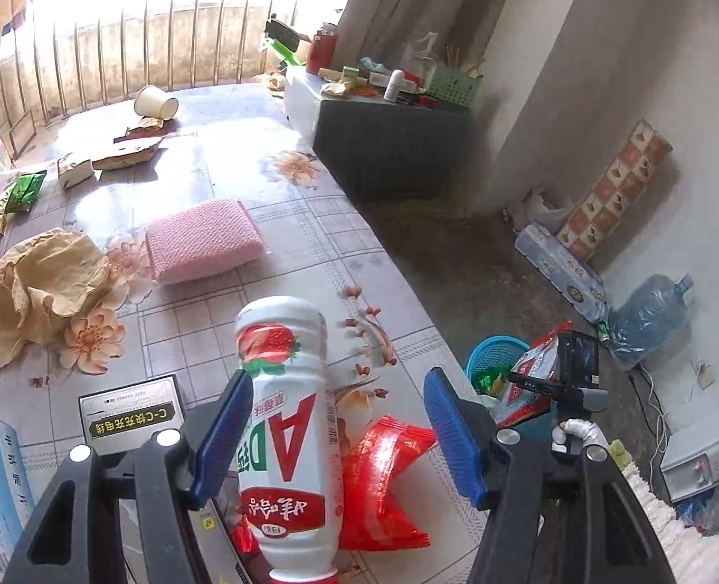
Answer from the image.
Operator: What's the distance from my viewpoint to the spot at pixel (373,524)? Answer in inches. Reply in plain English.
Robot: The spot at pixel (373,524) is at a depth of 5.9 in.
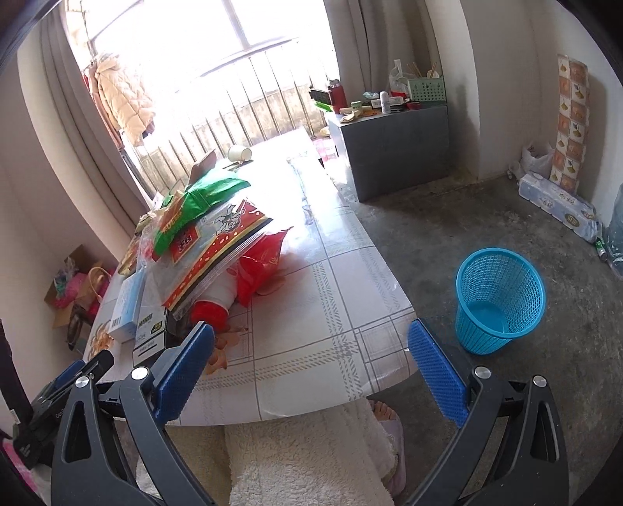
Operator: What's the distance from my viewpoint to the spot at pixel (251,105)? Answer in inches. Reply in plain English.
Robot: The spot at pixel (251,105) is at a depth of 73.0 in.
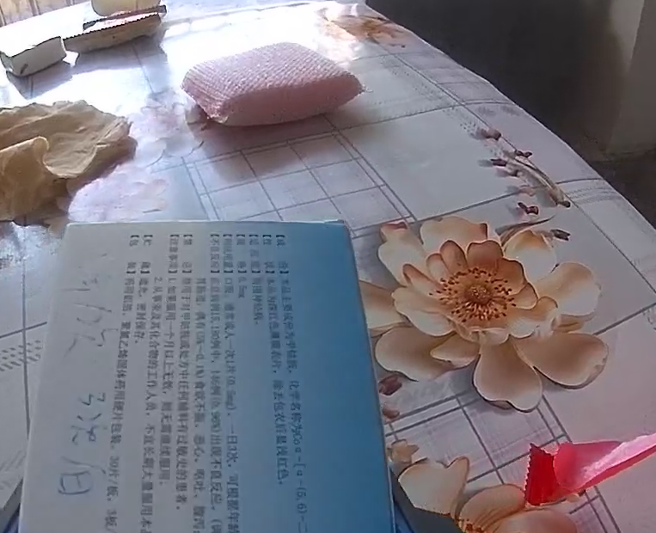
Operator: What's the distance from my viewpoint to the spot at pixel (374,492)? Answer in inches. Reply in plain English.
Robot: The spot at pixel (374,492) is at a depth of 3.6 in.
